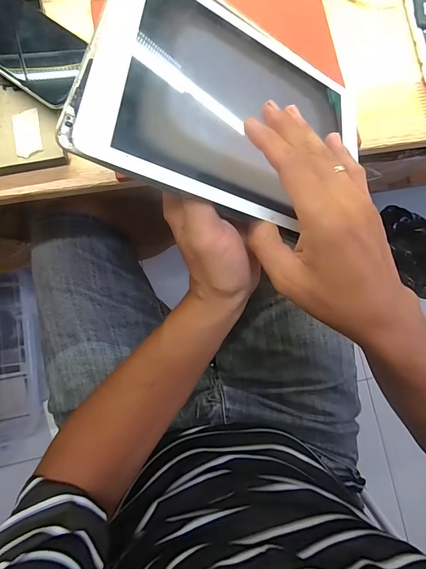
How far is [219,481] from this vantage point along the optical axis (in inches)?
13.86

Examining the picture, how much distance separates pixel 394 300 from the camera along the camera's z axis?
22.7 cm

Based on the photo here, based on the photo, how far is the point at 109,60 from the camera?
177 mm

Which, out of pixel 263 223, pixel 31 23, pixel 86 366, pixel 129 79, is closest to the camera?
pixel 129 79

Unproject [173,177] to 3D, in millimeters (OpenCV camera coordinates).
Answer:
(-24, -67, 197)

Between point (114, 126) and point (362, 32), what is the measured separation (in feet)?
1.076

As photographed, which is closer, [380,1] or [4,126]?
[4,126]

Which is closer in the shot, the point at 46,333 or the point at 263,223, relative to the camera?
the point at 263,223

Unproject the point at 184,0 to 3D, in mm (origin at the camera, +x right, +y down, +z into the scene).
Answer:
(-21, -207, 213)

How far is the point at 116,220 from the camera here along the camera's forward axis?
49.0 centimetres

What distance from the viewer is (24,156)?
29.4 centimetres

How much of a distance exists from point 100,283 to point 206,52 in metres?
0.334

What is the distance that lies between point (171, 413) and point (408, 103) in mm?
390

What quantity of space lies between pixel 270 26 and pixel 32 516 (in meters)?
0.479

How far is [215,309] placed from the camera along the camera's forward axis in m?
0.253

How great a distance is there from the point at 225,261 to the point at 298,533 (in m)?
0.228

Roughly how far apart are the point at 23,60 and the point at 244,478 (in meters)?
0.431

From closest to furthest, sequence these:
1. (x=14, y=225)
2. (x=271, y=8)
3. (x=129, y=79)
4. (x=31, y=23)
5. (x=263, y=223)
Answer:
(x=129, y=79)
(x=263, y=223)
(x=31, y=23)
(x=271, y=8)
(x=14, y=225)

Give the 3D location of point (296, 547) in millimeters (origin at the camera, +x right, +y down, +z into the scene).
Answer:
(61, 189, 296)

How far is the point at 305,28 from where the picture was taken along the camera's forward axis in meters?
0.327

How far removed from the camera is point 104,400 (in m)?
0.297

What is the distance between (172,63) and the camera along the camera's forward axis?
0.675 ft

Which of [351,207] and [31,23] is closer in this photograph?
[351,207]
